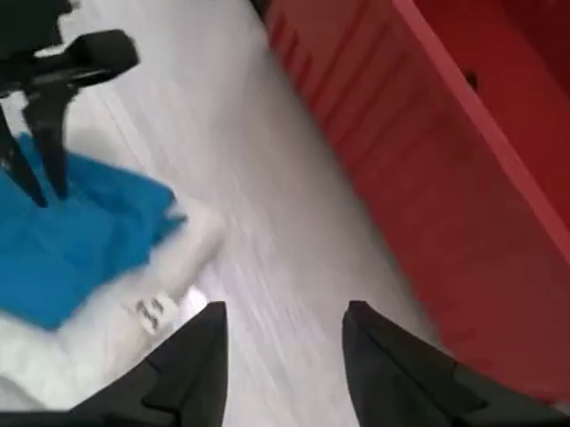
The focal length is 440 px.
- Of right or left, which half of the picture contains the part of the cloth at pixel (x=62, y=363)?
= left
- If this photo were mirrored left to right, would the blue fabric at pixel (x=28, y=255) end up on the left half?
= no
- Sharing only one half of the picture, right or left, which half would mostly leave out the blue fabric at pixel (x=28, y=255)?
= right
